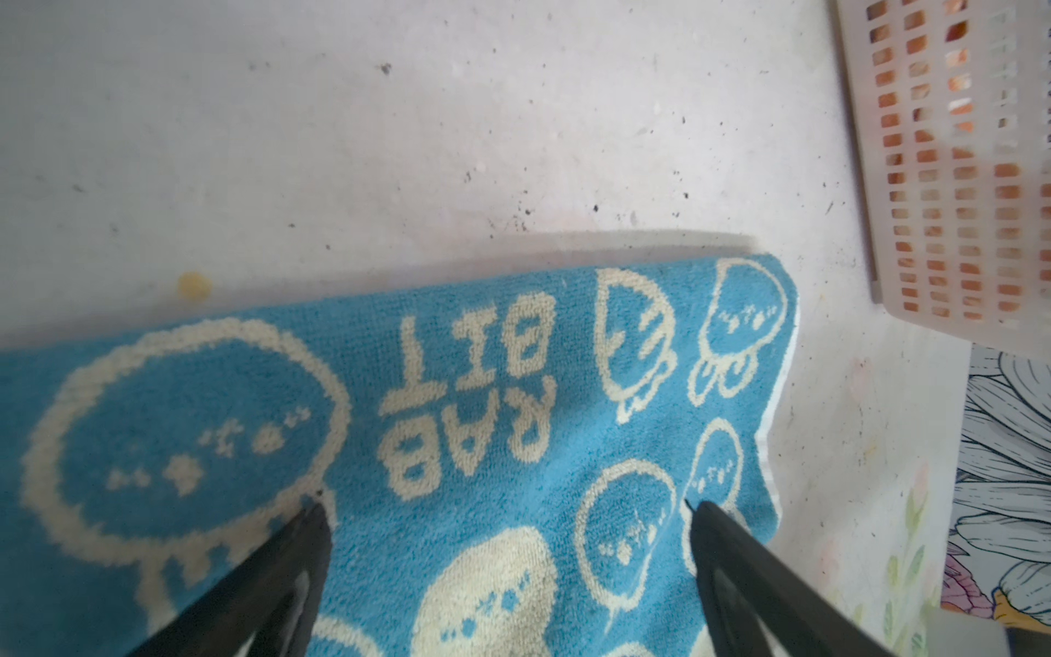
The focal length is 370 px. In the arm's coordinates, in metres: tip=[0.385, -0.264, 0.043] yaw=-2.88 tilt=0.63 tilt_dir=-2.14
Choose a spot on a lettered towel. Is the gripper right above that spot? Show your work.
Lettered towel: at (501, 425)
Going straight down, the gripper lands at: (476, 491)
Gap right in the picture: about 0.008 m
Gap up in the picture: about 0.019 m
Picture right, in the arm's axes = (cos(yaw), sin(yaw)) = (cos(-2.88), sin(-2.88)) = (-0.966, -0.259)
Picture up, in the arm's axes = (-sin(yaw), cos(yaw)) = (0.259, -0.966)
Move = gap right * picture right + gap up * picture up = 0.008 * (-0.966, -0.259) + 0.019 * (0.259, -0.966) = (-0.003, -0.020) m
New position = tip + move = (0.385, -0.264) + (-0.003, -0.020) = (0.382, -0.284) m
Distance to move = sqrt((-0.003)^2 + (-0.020)^2) = 0.02022 m
Lined up (within 0.02 m)? 0.02022 >= 0.02, so no
